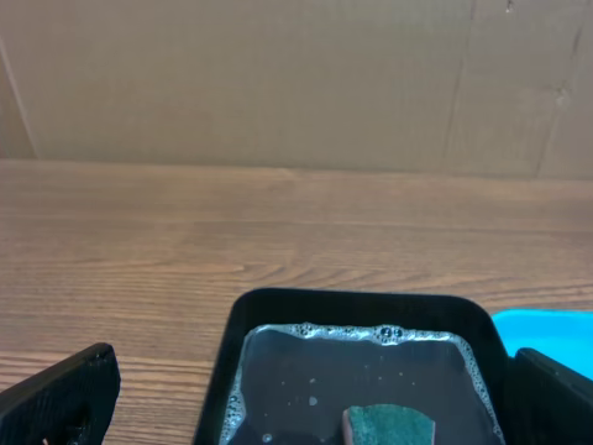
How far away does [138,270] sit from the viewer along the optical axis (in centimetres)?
40.0

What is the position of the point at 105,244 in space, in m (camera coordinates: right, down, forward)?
(-0.205, 0.023, 0.440)

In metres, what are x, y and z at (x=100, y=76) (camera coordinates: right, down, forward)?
(-0.283, -0.212, 0.592)

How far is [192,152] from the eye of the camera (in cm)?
63.5

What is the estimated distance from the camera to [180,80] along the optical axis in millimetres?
582

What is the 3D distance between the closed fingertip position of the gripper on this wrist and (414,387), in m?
0.21

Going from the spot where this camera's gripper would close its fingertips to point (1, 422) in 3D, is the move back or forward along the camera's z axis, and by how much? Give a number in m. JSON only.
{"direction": "back", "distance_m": 0.032}

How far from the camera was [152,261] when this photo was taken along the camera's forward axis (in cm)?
41.2

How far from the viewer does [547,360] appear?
0.268 feet

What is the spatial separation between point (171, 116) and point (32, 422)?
1.943 ft

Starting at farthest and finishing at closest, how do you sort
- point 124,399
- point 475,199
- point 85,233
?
point 475,199
point 85,233
point 124,399

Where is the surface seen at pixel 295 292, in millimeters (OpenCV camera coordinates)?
(0, 53, 304)

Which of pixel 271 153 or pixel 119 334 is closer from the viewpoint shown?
pixel 119 334

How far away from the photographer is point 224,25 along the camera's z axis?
0.54 metres

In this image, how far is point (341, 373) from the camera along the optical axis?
0.28m

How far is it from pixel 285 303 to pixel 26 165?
53.7 centimetres

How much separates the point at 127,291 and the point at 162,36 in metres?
0.37

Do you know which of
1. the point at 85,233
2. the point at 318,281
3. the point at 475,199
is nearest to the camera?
the point at 318,281

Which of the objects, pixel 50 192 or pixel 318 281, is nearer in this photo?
pixel 318 281

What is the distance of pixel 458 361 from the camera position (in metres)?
0.29

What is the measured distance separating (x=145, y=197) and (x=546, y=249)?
1.605 ft

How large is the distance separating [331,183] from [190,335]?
314mm

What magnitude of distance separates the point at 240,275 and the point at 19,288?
20.2 centimetres

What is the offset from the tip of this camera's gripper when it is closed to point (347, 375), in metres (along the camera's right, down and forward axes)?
(0.033, 0.075, 0.188)

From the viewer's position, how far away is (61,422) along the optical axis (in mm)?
77

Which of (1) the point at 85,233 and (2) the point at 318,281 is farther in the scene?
(1) the point at 85,233

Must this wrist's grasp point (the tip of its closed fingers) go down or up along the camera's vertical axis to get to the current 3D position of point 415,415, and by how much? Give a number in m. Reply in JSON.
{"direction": "down", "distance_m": 0.078}
